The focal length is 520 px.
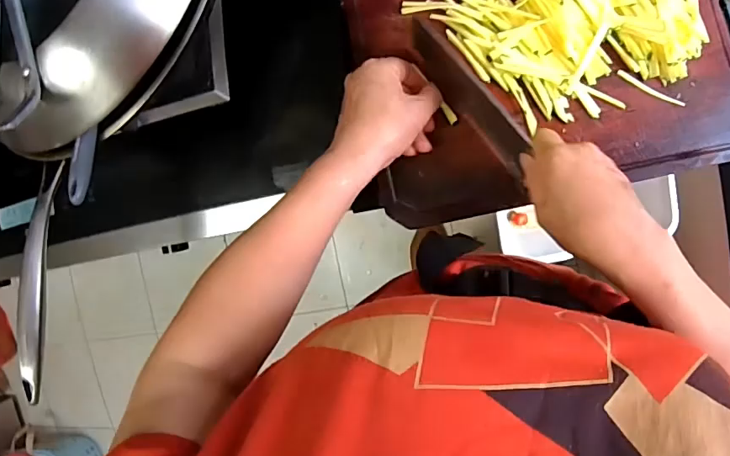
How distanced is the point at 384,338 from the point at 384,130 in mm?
186

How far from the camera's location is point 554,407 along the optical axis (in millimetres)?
225

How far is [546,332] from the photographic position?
252 millimetres

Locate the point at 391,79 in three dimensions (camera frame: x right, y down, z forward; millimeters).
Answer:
(19, -118, 401)

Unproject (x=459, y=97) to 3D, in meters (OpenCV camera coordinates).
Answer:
(0.085, -0.119, 0.458)

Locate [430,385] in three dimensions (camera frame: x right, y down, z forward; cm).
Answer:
(2.9, 7.4, 23.4)

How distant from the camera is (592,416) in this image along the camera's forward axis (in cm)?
21.9

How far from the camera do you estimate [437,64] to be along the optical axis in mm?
458

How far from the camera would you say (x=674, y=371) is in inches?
9.01

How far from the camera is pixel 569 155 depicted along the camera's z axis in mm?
330

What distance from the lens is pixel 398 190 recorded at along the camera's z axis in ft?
1.539

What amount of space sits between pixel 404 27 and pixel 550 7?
0.137 metres

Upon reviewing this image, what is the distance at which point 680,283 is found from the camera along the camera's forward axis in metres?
0.288

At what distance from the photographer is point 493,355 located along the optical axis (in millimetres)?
244

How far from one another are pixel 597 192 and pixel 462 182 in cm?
15.7
